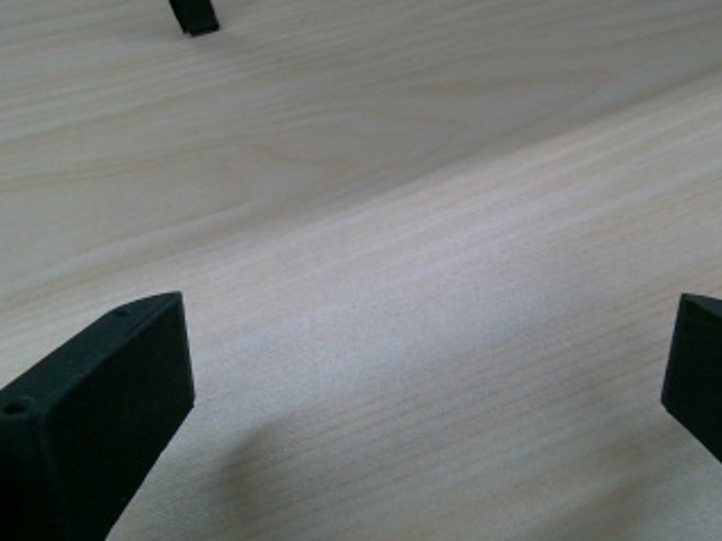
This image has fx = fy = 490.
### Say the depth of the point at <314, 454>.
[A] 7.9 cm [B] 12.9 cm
B

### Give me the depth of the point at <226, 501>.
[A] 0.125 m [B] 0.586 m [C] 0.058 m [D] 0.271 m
A

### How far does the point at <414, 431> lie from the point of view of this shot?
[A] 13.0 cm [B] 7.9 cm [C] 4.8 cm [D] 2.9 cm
A

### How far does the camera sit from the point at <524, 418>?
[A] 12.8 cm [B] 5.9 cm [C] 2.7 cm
A

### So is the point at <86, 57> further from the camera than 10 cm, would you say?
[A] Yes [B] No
A

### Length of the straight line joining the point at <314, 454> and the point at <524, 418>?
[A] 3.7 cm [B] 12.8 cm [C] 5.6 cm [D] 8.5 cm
C

